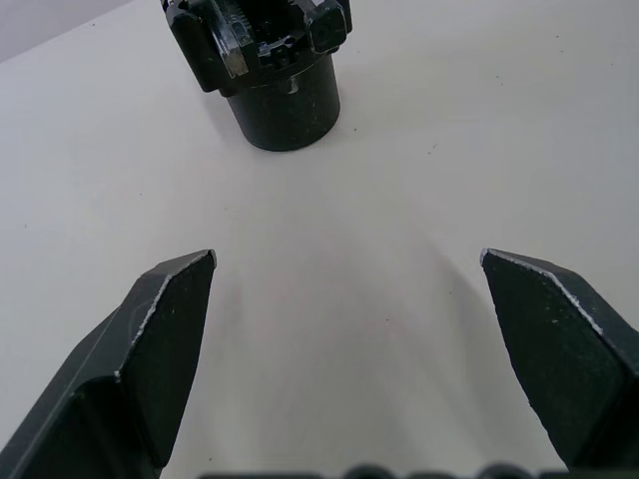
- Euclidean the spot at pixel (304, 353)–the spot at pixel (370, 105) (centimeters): 11
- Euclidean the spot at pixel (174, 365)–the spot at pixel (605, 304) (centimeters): 8
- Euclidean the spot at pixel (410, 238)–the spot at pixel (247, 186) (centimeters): 7
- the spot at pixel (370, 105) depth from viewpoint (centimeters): 18
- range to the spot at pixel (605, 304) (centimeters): 7
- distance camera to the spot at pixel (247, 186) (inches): 7
